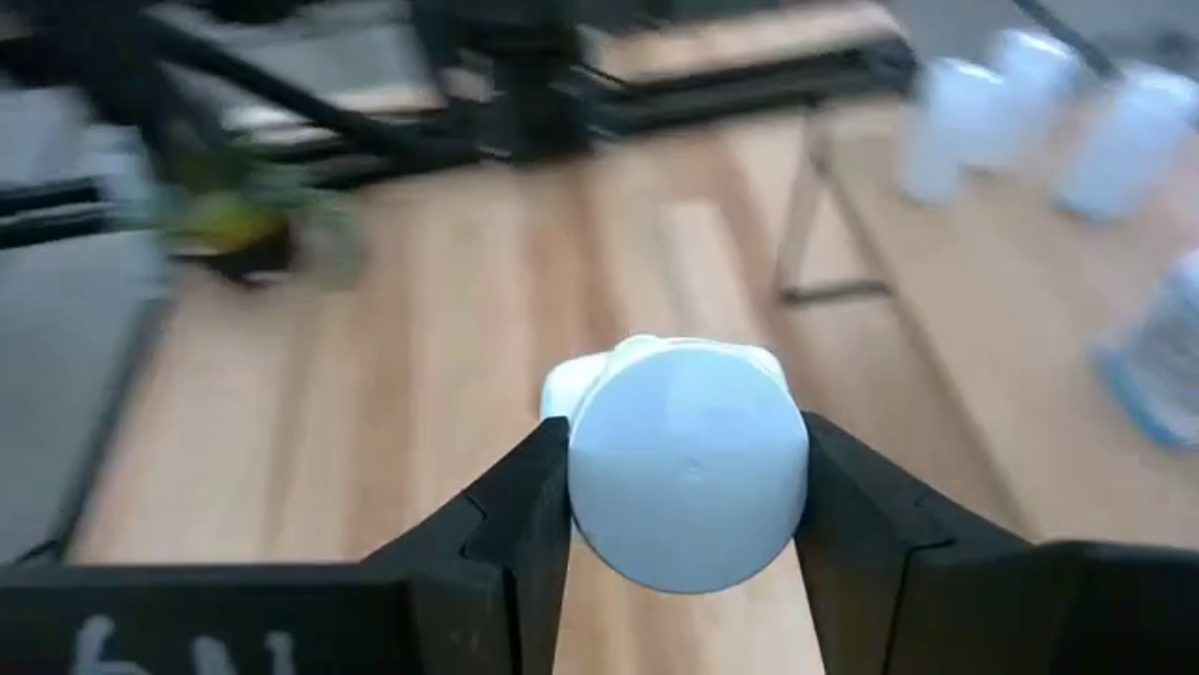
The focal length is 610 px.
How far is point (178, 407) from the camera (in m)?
0.486
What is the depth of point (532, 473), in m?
0.082
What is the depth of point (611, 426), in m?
0.091
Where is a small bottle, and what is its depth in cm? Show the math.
Pixel: (960, 85)
Edge pixels: (912, 119), (973, 143)
Span in the image = √((973 - 912)² + (143 - 119)²) = 66 px
Physical span ≈ 3.2 cm
Depth = focal length · physical span / span in the image = 610 · 3.2 / 66 = 29.6 cm
